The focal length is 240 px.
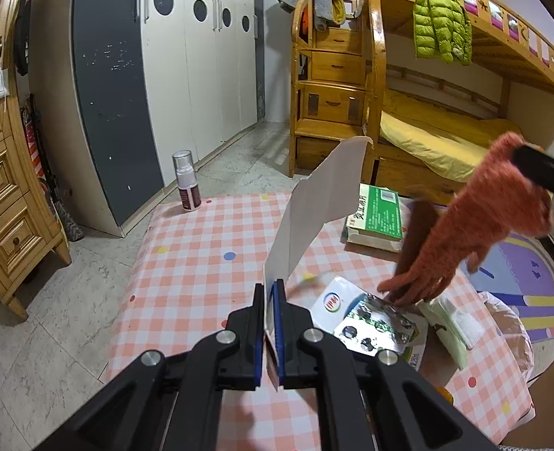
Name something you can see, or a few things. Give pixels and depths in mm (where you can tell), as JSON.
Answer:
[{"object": "foil blister pack", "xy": [379, 326], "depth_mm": 164}, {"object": "pink checked table", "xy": [199, 266], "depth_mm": 273}, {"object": "bunk bed", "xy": [446, 143], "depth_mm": 1087}, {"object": "pale green packet", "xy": [450, 324]}, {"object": "spray bottle", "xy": [188, 183], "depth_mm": 346}, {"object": "white carton", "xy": [316, 198], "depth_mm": 160}]

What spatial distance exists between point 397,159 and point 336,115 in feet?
1.721

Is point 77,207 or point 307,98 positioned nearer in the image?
point 77,207

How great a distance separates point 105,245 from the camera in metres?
0.908

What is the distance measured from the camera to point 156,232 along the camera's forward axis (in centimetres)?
32.8

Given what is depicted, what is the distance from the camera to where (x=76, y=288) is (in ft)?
2.278

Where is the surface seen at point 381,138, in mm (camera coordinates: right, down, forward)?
(562, -469, 1129)

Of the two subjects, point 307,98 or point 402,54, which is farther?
point 402,54

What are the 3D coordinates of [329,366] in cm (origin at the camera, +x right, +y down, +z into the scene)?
(1.6, 4.2, 6.2)

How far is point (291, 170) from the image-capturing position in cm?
140.1

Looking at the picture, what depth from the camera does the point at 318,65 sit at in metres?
1.535

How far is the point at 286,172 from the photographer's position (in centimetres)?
147.8

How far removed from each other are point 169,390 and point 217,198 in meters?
0.363

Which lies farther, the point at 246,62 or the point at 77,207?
the point at 246,62

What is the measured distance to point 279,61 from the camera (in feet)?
7.106

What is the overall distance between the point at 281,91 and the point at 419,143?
1.824m

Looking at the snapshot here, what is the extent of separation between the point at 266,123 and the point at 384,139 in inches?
67.10

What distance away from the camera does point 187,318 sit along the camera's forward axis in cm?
21.5
